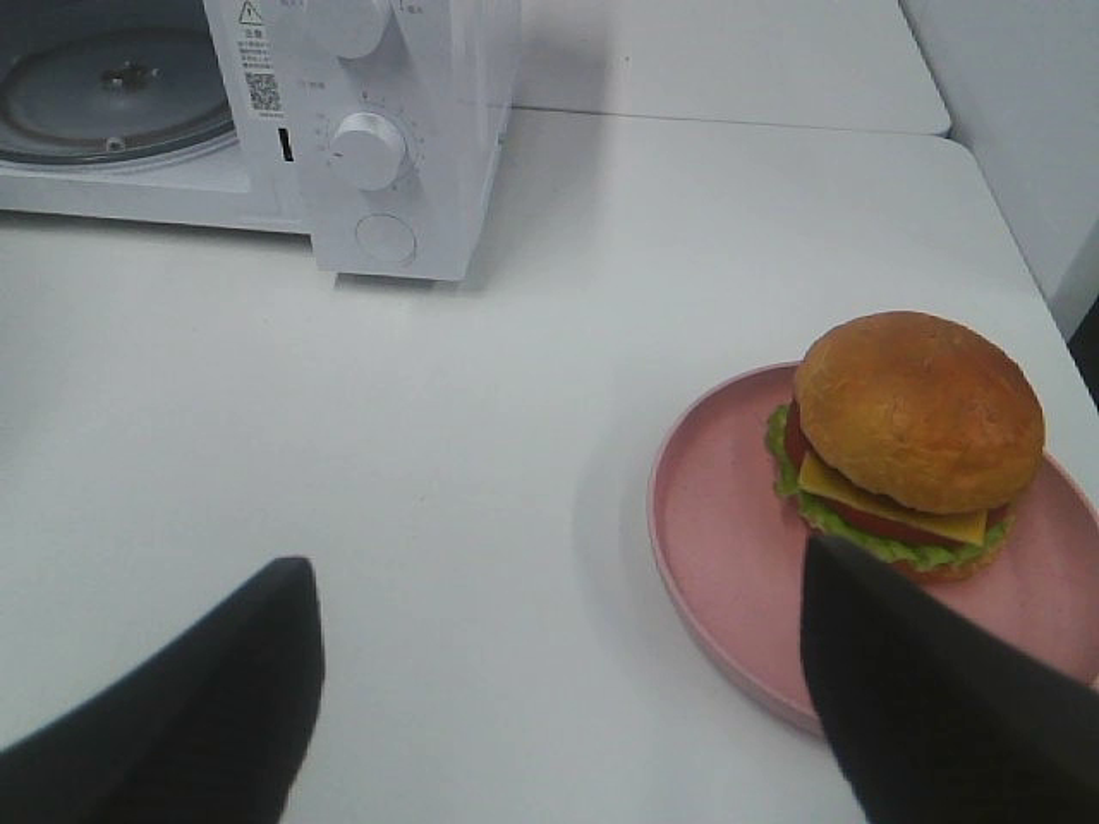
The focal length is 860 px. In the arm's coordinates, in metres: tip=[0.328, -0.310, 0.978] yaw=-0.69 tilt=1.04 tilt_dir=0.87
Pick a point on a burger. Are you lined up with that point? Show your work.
Burger: at (916, 431)
Where the gripper would land, going straight down: below the image
Gap right in the image ≈ 0.155 m
Gap up in the image ≈ 0.162 m
Image right, in the arm's axes = (cos(yaw), sin(yaw)) = (cos(-0.69), sin(-0.69)) = (0.771, -0.637)
Image up, in the arm's axes = (-sin(yaw), cos(yaw)) = (0.637, 0.771)
Move = gap right × image right + gap up × image up = 0.155 × (0.771, -0.637) + 0.162 × (0.637, 0.771) = (0.223, 0.026) m
Goal = tip + move = (0.328, -0.310) + (0.223, 0.026) = (0.551, -0.284) m
Distance to move = √(0.223² + 0.026²) = 0.225 m
Lined up (within 0.02 m)? 0.225 ≥ 0.02, so no
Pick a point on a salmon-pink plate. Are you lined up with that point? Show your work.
Salmon-pink plate: at (730, 533)
Where the gripper would land, going straight down: below the image
Gap right in the image ≈ 0.097 m
Gap up in the image ≈ 0.160 m
Image right, in the arm's axes = (cos(yaw), sin(yaw)) = (cos(-0.69), sin(-0.69)) = (0.771, -0.637)
Image up, in the arm's axes = (-sin(yaw), cos(yaw)) = (0.637, 0.771)
Move = gap right × image right + gap up × image up = 0.097 × (0.771, -0.637) + 0.160 × (0.637, 0.771) = (0.177, 0.062) m
Goal = tip + move = (0.328, -0.310) + (0.177, 0.062) = (0.505, -0.248) m
Distance to move = √(0.177² + 0.062²) = 0.188 m
Lined up (within 0.02 m)? 0.188 ≥ 0.02, so no
